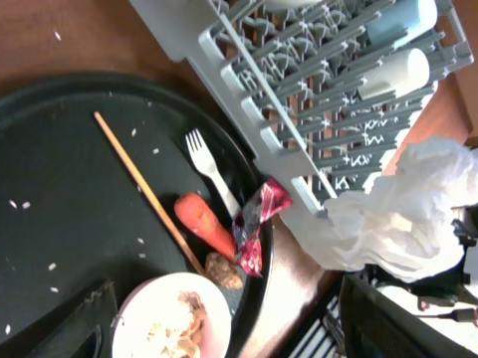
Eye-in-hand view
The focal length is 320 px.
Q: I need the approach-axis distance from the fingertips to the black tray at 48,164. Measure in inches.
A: 8.1
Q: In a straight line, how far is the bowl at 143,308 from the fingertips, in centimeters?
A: 25.2
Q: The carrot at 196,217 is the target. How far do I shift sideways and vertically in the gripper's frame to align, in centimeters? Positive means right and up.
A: [-3.5, -11.7]
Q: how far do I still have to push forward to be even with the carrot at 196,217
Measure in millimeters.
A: 224
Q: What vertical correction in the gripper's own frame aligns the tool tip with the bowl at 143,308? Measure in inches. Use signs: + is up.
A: -7.1
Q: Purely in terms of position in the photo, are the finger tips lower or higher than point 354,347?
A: higher
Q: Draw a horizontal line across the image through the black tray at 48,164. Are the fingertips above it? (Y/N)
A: N
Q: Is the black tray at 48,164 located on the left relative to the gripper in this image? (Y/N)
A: Y
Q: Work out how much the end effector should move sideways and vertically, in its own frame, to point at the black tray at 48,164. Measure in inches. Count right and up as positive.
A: [-6.7, -1.9]
